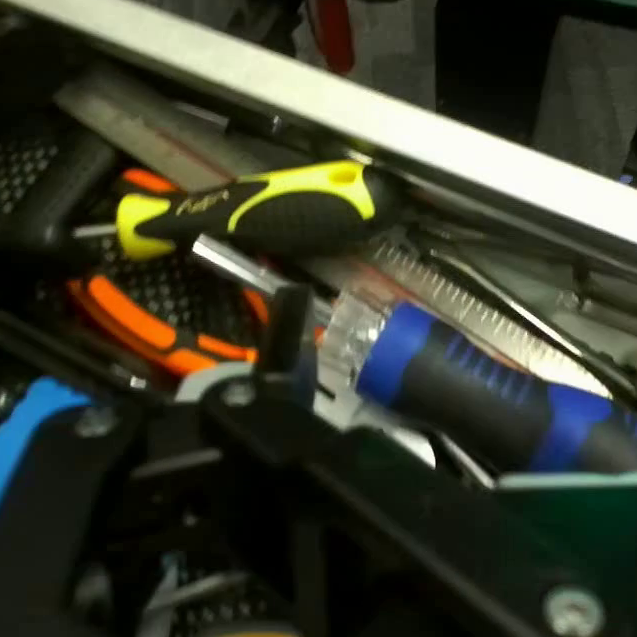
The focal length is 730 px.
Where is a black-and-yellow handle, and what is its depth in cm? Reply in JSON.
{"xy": [295, 208], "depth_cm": 28.7}
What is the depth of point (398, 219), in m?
0.313
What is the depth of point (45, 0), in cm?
34.3
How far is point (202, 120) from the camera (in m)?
0.336
